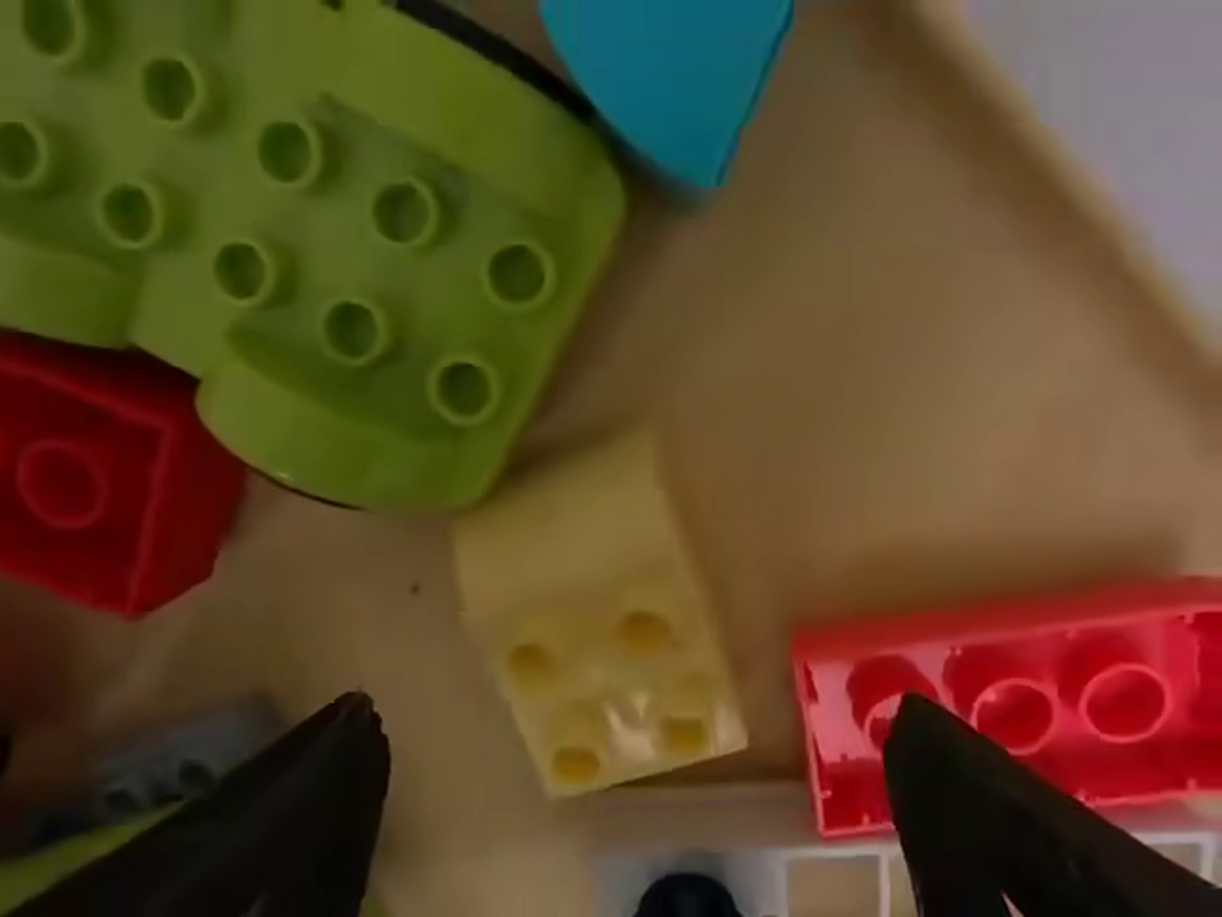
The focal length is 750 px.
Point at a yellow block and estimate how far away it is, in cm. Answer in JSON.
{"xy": [602, 621], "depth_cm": 10.9}
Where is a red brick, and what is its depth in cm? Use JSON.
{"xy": [104, 476], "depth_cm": 10.3}
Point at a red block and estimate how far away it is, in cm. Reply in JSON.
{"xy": [1012, 698], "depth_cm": 11.1}
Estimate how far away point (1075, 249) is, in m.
0.11
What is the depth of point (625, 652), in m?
0.11
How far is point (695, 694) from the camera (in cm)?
11.2
